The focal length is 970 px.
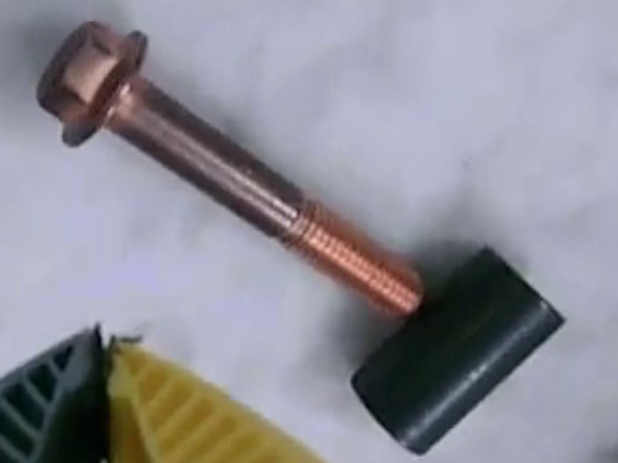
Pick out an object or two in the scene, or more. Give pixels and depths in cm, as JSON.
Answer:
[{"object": "copper bolt", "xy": [216, 164], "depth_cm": 15.5}, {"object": "black sleeve", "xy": [459, 347], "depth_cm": 17.0}]

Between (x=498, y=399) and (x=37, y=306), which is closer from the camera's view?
(x=37, y=306)

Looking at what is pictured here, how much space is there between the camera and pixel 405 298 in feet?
0.563

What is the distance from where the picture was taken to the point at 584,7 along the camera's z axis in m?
0.169

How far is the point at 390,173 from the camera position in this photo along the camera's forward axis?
6.89 inches

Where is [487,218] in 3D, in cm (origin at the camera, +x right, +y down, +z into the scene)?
(3.2, -0.3, 18.2)

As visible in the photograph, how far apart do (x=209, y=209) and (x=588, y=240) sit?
0.070 m

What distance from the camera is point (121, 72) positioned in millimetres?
143

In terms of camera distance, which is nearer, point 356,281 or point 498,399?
point 356,281

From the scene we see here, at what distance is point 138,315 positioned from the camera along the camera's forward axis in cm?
17.6

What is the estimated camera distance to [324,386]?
190 millimetres

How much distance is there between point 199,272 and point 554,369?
72 millimetres

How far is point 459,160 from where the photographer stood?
0.177 m

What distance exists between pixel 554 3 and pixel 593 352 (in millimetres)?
69

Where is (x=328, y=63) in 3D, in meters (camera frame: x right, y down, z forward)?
(0.003, -0.028, 0.164)

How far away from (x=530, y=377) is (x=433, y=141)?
54 mm

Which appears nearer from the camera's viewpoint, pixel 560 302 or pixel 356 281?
pixel 356 281

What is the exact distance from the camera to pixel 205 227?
17.2 centimetres
